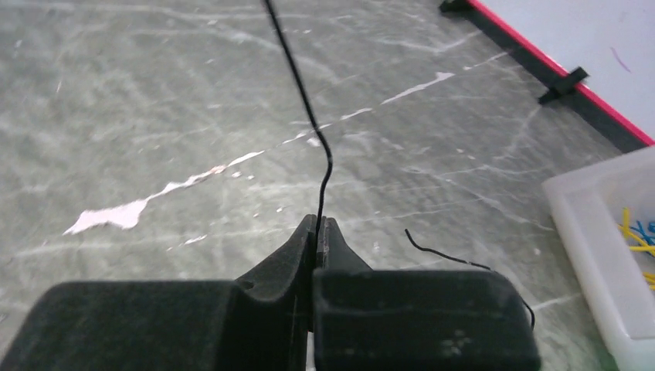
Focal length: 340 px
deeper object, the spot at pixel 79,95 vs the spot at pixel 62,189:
the spot at pixel 79,95
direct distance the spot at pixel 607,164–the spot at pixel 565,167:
0.083 metres
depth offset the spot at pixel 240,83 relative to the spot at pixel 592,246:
0.048 metres
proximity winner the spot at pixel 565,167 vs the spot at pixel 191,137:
the spot at pixel 191,137
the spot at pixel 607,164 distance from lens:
0.218 metres
